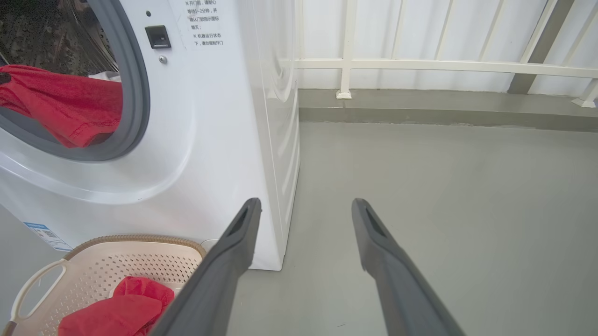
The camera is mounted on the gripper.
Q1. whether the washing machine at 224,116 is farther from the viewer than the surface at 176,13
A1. yes

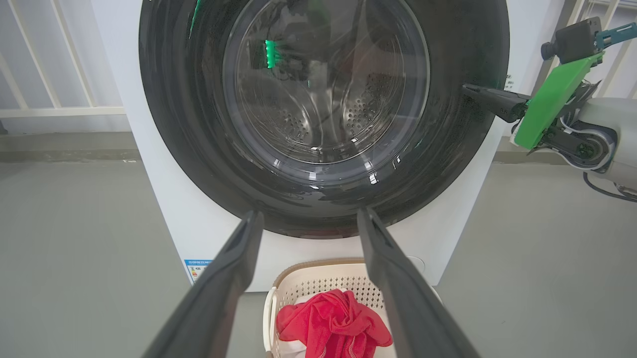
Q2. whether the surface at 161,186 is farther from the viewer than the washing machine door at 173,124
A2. yes

